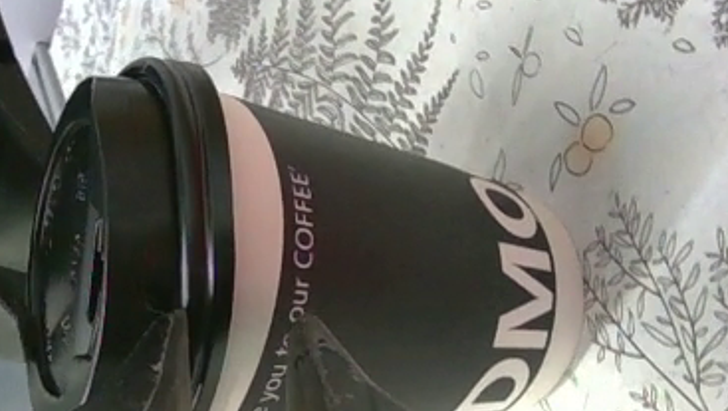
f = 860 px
How far from the camera would you say the coffee at x=356, y=274 is, in centimeters? Answer: 16.5 centimetres
Estimate the distance that separates pixel x=441, y=352 and the coffee at x=356, y=274. I need it in centimeters. Answer: 3.2 centimetres
Say how far pixel x=46, y=82 is from pixel x=673, y=322. I need it in centimeters. Answer: 61.3 centimetres
For this image, determine the depth of pixel x=264, y=191. I need it in centimeters. Answer: 15.3 centimetres
